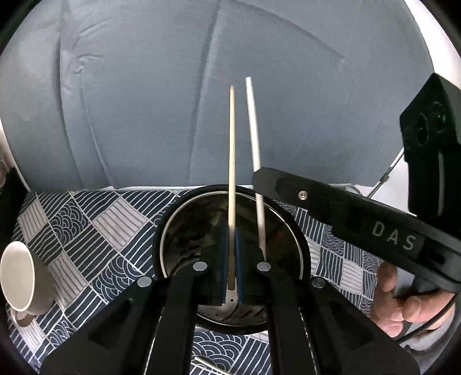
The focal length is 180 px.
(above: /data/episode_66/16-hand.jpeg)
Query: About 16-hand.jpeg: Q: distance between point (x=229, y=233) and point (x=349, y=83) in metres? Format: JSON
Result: {"answer_m": 0.315}
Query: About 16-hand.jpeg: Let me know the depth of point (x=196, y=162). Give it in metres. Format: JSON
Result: {"answer_m": 0.289}
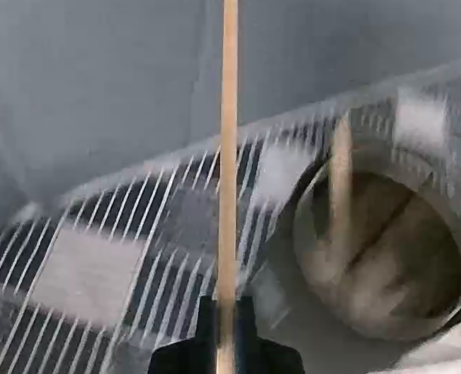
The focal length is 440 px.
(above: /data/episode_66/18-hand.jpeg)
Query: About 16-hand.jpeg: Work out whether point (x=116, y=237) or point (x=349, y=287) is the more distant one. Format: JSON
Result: {"answer": "point (x=349, y=287)"}
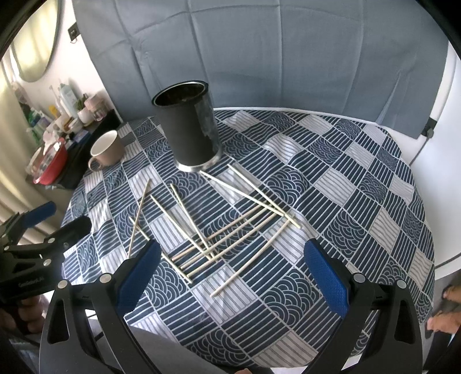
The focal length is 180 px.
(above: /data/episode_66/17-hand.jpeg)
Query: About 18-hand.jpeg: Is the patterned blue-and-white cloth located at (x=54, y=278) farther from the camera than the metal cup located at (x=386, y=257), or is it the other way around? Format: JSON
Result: {"answer": "patterned blue-and-white cloth"}
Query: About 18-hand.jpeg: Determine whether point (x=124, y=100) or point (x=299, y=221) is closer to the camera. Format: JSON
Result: {"answer": "point (x=299, y=221)"}
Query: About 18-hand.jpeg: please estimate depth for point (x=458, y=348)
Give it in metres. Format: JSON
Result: {"answer_m": 0.336}
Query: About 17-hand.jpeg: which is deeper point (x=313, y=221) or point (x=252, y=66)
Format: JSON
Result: {"answer": "point (x=252, y=66)"}
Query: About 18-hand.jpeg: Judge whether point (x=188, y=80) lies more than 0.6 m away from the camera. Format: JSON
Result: {"answer": false}
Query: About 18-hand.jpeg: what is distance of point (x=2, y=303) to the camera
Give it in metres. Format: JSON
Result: {"answer_m": 0.291}
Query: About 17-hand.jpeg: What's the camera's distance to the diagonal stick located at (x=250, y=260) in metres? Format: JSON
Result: {"answer_m": 0.262}
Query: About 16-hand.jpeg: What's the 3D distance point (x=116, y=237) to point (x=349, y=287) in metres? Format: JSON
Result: {"answer_m": 0.448}
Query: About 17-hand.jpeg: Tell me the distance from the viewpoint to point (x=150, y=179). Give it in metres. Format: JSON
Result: {"answer_m": 0.382}
